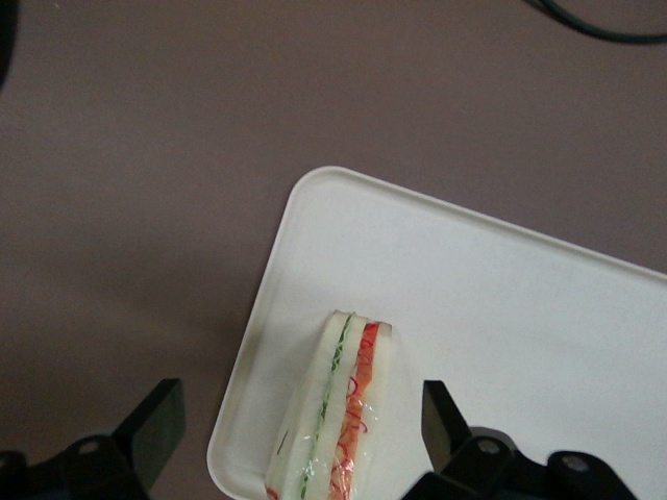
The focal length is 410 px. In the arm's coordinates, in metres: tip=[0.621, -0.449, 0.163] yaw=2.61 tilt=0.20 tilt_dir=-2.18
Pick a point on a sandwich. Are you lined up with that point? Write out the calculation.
Sandwich: at (340, 416)
Going straight down, the gripper lands at: (316, 329)
Offset right in the picture ≈ 0.016 m
Offset up in the picture ≈ -0.045 m
Picture right, in the arm's axes = (cos(yaw), sin(yaw)) = (cos(2.61), sin(2.61)) = (-0.862, 0.507)
Picture up, in the arm's axes = (-sin(yaw), cos(yaw)) = (-0.507, -0.862)
Move = offset right × picture right + offset up × picture up = 0.016 × (-0.862, 0.507) + (-0.045) × (-0.507, -0.862) = (0.009, 0.047) m
Target = tip + move = (0.621, -0.449) + (0.009, 0.047) = (0.630, -0.402) m
Length of the move = √(0.009² + 0.047²) = 0.048 m
Lined up (within 0.02 m)? 0.048 ≥ 0.02, so no
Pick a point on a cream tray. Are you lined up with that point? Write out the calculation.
Cream tray: at (500, 302)
Going straight down, the gripper lands at: (316, 329)
Offset right in the picture ≈ 0.145 m
Offset up in the picture ≈ 0.019 m
Picture right, in the arm's axes = (cos(yaw), sin(yaw)) = (cos(2.61), sin(2.61)) = (-0.862, 0.507)
Picture up, in the arm's axes = (-sin(yaw), cos(yaw)) = (-0.507, -0.862)
Move = offset right × picture right + offset up × picture up = 0.145 × (-0.862, 0.507) + 0.019 × (-0.507, -0.862) = (-0.135, 0.057) m
Target = tip + move = (0.621, -0.449) + (-0.135, 0.057) = (0.486, -0.392) m
Length of the move = √((-0.135)² + 0.057²) = 0.147 m
Lined up (within 0.02 m)? 0.147 ≥ 0.02, so no
